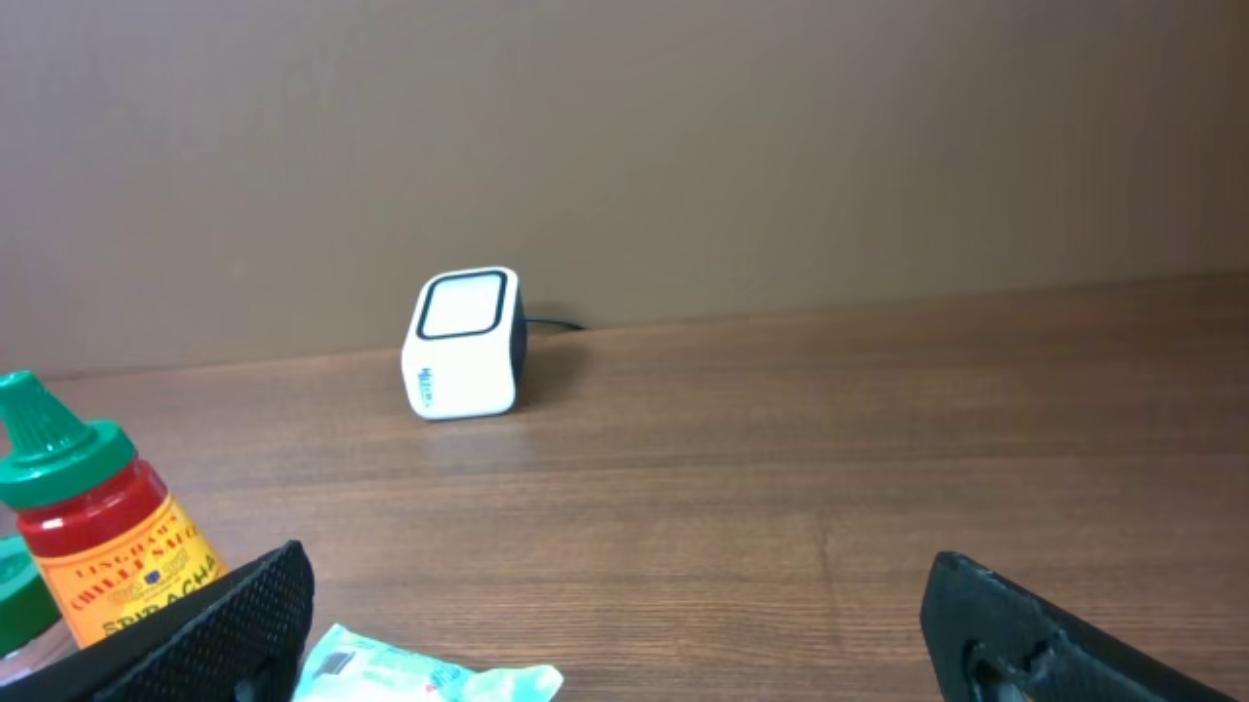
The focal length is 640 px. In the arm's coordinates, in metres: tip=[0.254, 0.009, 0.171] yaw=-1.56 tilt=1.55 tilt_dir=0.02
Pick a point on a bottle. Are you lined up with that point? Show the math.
Bottle: at (123, 554)
Spot straight below the gripper: below the picture
Gap right in the picture ~ -0.196 m
Gap up in the picture ~ 0.104 m
Picture right, in the arm's axes = (cos(yaw), sin(yaw)) = (cos(-1.56), sin(-1.56)) = (0.011, -1.000)
Picture up, in the arm's axes = (-sin(yaw), cos(yaw)) = (1.000, 0.011)
Move = gap right * picture right + gap up * picture up = -0.196 * (0.011, -1.000) + 0.104 * (1.000, 0.011) = (0.102, 0.197) m
Goal = tip + move = (0.254, 0.009) + (0.102, 0.197) = (0.356, 0.206) m
Length of the move = sqrt(0.102**2 + 0.197**2) = 0.222 m
Lined up (within 0.02 m)? 0.222 >= 0.02, so no
